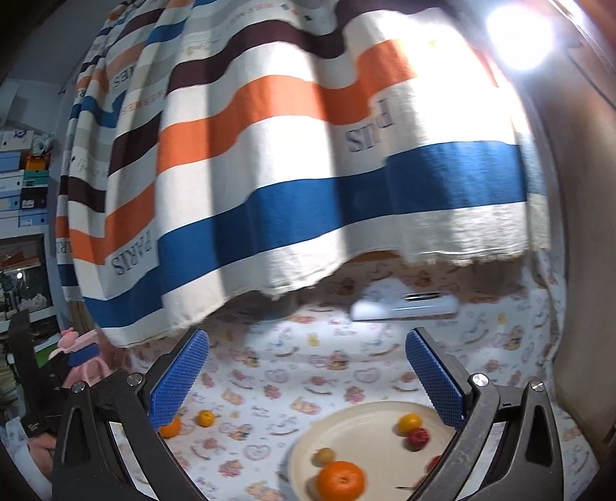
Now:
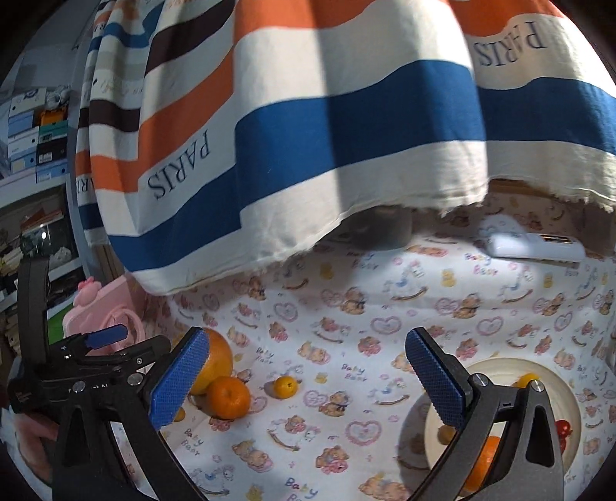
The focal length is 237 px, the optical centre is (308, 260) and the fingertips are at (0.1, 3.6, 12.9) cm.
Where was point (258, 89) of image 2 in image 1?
[166, 218]
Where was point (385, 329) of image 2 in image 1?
[277, 378]
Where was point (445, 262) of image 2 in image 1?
[310, 327]
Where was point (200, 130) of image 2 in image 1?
[145, 229]
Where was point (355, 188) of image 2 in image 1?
[235, 279]
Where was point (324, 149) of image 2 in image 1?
[210, 256]
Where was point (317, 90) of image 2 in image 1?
[204, 213]
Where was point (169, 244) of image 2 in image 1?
[127, 309]
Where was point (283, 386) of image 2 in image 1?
[202, 416]
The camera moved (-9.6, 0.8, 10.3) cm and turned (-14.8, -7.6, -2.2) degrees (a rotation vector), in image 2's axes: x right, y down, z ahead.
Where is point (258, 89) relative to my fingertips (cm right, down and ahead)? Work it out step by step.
Match in image 1: (166, 218)
Lens distortion: too large to triangulate
Depth by eye ≈ 13.6 cm
Right of the camera ≈ -3.6 cm
Down from the camera ≈ -12.3 cm
From the fingertips = (right, down, depth) − fingertips = (-3.6, -12.3, 13.6) − (0.1, 3.6, 12.9) = (-3.7, -15.9, 0.7) cm
Between the fingers? no
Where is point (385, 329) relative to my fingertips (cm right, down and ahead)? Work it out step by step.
Match in image 1: (277, 378)
Lens distortion: too large to triangulate
Depth by eye ≈ 26.0 cm
Right of the camera ≈ 9.2 cm
Down from the camera ≈ 8.2 cm
From the fingertips = (right, down, depth) − fingertips = (9.2, 8.2, 26.0) − (0.1, 3.6, 12.9) = (9.1, 4.6, 13.1) cm
Between the fingers? no
